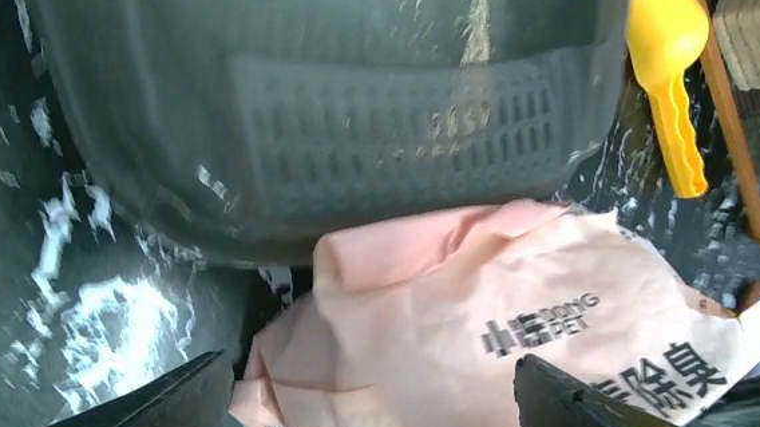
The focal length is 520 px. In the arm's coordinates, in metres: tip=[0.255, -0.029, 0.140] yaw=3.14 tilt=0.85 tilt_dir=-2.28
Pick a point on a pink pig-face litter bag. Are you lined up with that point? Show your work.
Pink pig-face litter bag: pixel (387, 367)
Going straight down, the gripper lands at: (206, 272)
Gap right in the picture ≈ 0.022 m
Gap up in the picture ≈ -0.015 m
Picture right, in the arm's axes = (cos(yaw), sin(yaw)) = (cos(3.14), sin(3.14)) = (-1.000, 0.002)
Picture up, in the arm's axes = (-sin(yaw), cos(yaw)) = (-0.002, -1.000)
Move = gap right · picture right + gap up · picture up = 0.022 · (-1.000, 0.002) + (-0.015) · (-0.002, -1.000) = (-0.022, 0.015) m
Goal = tip + move = (0.255, -0.029) + (-0.022, 0.015) = (0.233, -0.014) m
Distance to move = √((-0.022)² + 0.015²) = 0.027 m
Lined up (within 0.02 m)? 0.027 ≥ 0.02, so no
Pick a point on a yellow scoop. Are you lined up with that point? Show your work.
Yellow scoop: pixel (669, 24)
Going straight down, the gripper lands at: (206, 272)
Gap right in the picture ≈ 0.341 m
Gap up in the picture ≈ 0.154 m
Picture right, in the arm's axes = (cos(yaw), sin(yaw)) = (cos(3.14), sin(3.14)) = (-1.000, 0.002)
Picture up, in the arm's axes = (-sin(yaw), cos(yaw)) = (-0.002, -1.000)
Move = gap right · picture right + gap up · picture up = 0.341 · (-1.000, 0.002) + 0.154 · (-0.002, -1.000) = (-0.341, -0.153) m
Goal = tip + move = (0.255, -0.029) + (-0.341, -0.153) = (-0.086, -0.182) m
Distance to move = √((-0.341)² + (-0.153)²) = 0.374 m
Lined up (within 0.02 m)? 0.374 ≥ 0.02, so no
